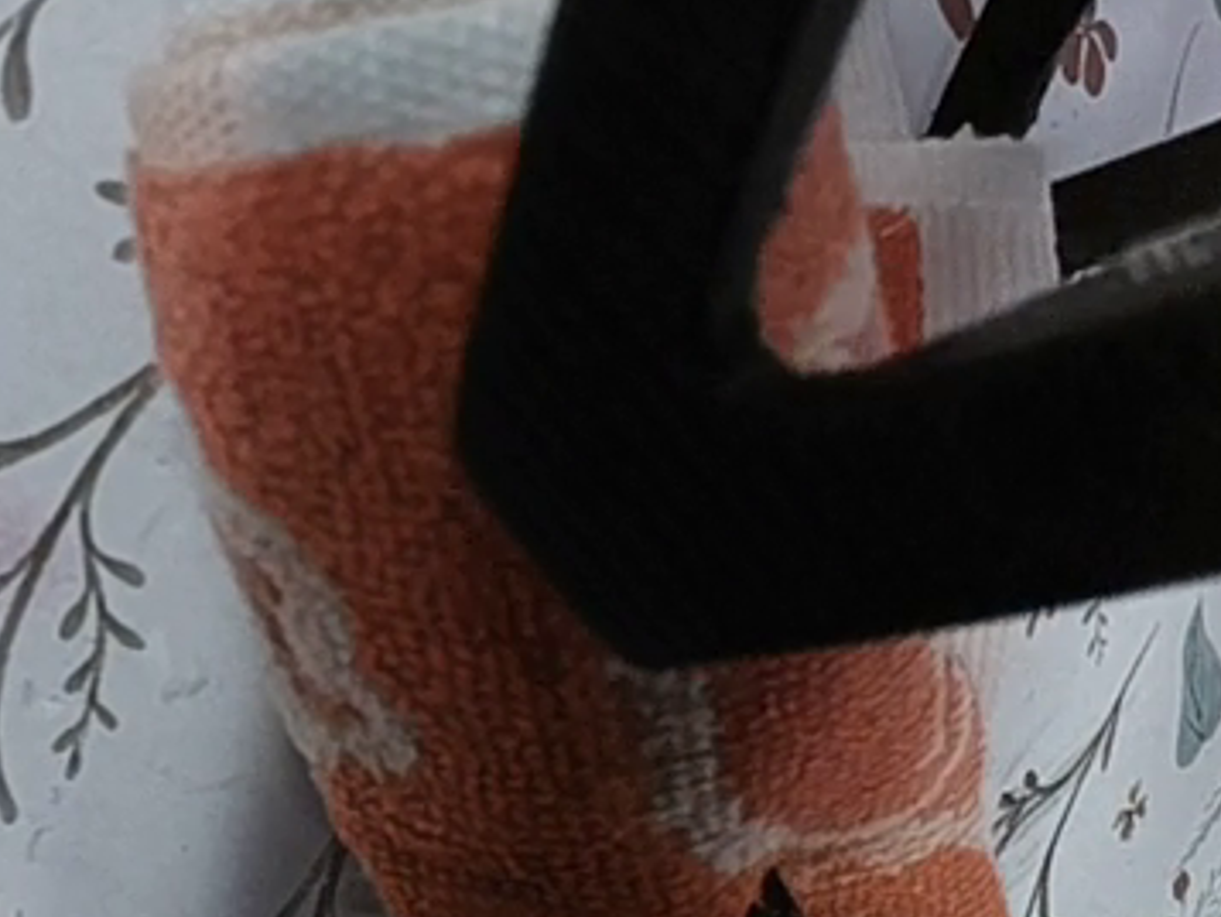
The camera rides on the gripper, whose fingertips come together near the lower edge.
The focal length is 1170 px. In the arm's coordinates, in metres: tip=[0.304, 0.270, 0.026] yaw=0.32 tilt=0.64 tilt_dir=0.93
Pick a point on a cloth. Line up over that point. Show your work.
Cloth: at (569, 819)
Going straight down, the gripper lands at: (486, 817)
Offset right in the picture ~ -0.014 m (measured parallel to the ground, though from here the point appears right of the landing spot)
Offset up in the picture ~ 0.025 m
Picture right, in the arm's axes = (cos(yaw), sin(yaw)) = (cos(0.32), sin(0.32)) = (0.949, 0.315)
Picture up, in the arm's axes = (-sin(yaw), cos(yaw)) = (-0.315, 0.949)
Move = offset right * picture right + offset up * picture up = -0.014 * (0.949, 0.315) + 0.025 * (-0.315, 0.949) = (-0.021, 0.019) m
Goal = tip + move = (0.304, 0.270) + (-0.021, 0.019) = (0.283, 0.289) m
Length of the move = sqrt((-0.021)**2 + 0.019**2) = 0.028 m
Lined up to begin with (within 0.02 m)? 0.028 >= 0.02, so no
